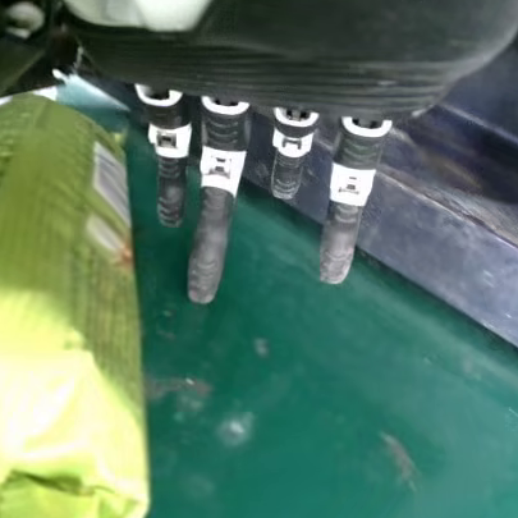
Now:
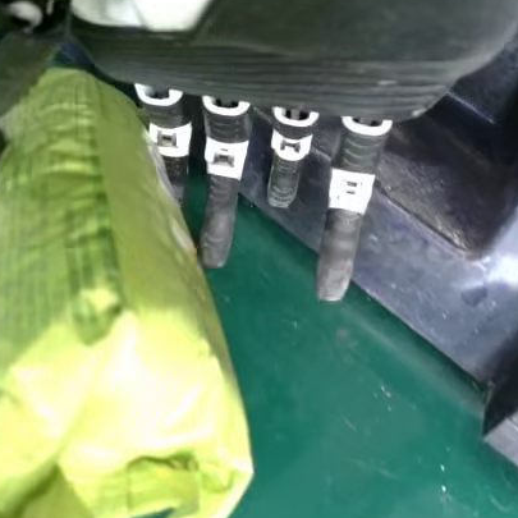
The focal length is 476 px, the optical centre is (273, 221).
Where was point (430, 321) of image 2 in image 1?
out of view
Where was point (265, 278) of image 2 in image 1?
[394, 319]
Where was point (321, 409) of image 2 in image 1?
[467, 430]
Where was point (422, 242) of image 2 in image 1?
out of view
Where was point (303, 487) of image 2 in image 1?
[468, 497]
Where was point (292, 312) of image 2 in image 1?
[423, 348]
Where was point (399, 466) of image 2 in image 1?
out of view
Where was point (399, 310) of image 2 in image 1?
[515, 338]
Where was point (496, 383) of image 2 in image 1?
out of view
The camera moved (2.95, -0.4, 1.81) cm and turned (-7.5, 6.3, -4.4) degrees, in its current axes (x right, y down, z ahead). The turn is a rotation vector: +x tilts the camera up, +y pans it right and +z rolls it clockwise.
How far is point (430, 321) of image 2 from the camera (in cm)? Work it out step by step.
Match in image 1: out of view, so can't triangulate
Estimated depth ≈ 18.4 cm
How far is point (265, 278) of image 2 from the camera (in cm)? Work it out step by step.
Match in image 1: (394, 319)
Lens distortion: small
Corrected for the turn = (394, 319) rotated by (7.5, -6.3, 4.4) degrees = (333, 261)
Parallax in x = 333 - 265 = 68 px
Pixels from centre = 333 - 273 = 60 px
Depth = (focal length · move right - pixels from centre · move ahead) / parallax = (476 · 2.95 - 60 · 1.81) / 68 = (1404.2 - 108.6) / 68 = 1295.6 / 68 = 19.1 cm
